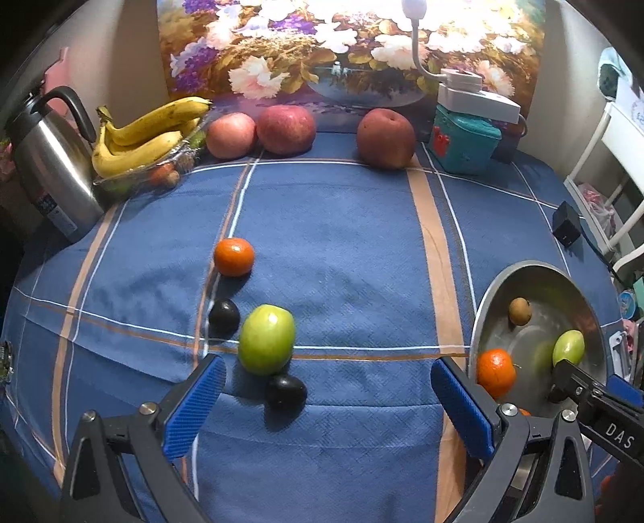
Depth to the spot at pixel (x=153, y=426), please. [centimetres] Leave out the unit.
5.5
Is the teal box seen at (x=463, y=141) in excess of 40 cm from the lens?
nope
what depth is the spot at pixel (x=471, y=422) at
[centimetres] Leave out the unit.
6.7
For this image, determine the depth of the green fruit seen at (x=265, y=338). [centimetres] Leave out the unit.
15.5
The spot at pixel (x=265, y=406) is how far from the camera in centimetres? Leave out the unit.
16.4
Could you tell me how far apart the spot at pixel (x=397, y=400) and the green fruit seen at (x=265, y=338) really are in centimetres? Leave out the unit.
10.8
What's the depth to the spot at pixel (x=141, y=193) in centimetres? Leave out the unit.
27.2
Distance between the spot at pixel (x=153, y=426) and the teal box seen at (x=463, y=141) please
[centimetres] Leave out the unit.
37.1
